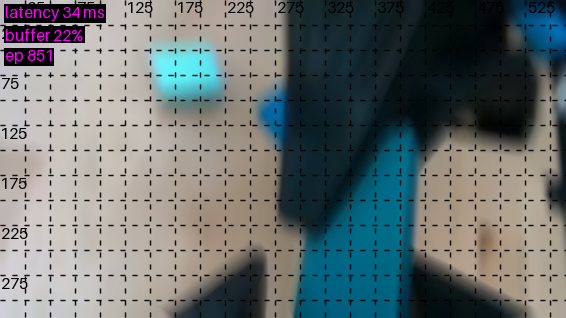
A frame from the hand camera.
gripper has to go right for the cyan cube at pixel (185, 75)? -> no
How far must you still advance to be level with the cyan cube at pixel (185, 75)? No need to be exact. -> Looks like 0.13 m.
